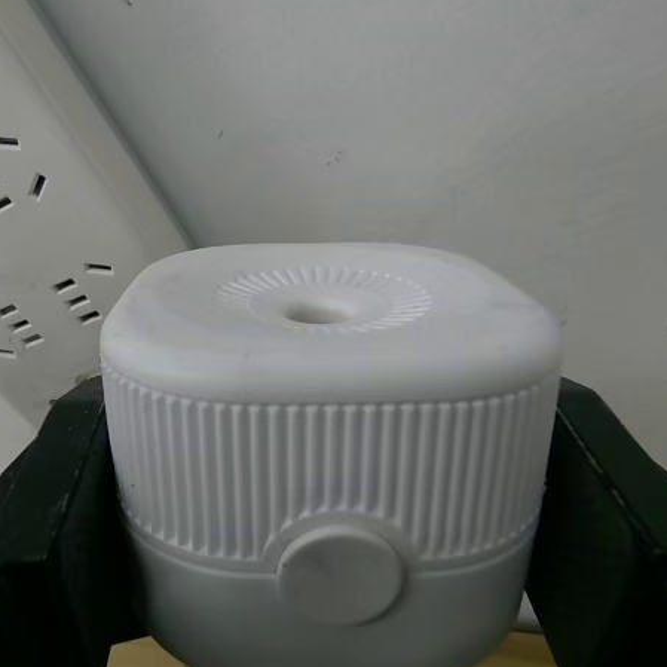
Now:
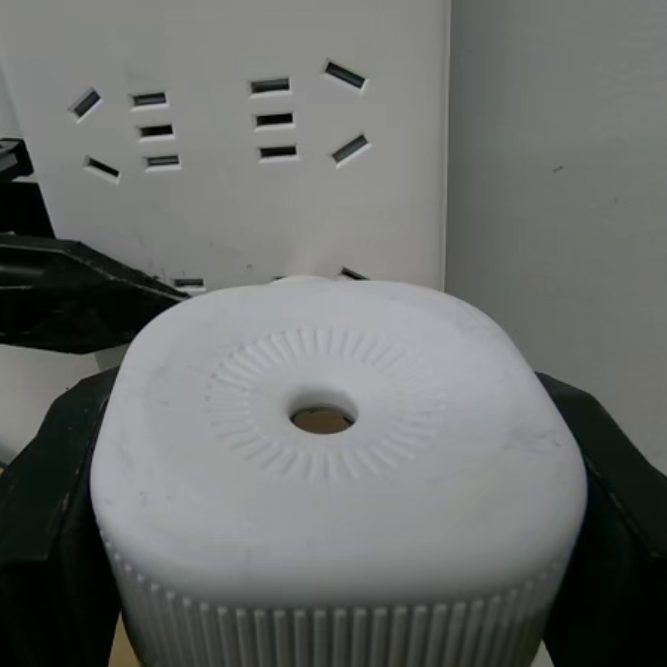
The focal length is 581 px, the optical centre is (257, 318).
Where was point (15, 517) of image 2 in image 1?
on the gripper
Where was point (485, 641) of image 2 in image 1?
on the gripper
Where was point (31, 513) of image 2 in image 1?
on the gripper
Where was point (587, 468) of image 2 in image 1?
on the gripper
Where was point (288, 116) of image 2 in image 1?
out of view
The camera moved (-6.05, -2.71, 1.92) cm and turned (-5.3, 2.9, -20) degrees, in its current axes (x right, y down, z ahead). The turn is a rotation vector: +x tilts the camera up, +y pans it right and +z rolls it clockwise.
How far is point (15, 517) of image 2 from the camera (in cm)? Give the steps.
In image 1: it moves with the camera, so can't triangulate
Depth: about 6.1 cm
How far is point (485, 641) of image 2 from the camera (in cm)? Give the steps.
In image 1: it moves with the camera, so can't triangulate
Depth: about 6.0 cm
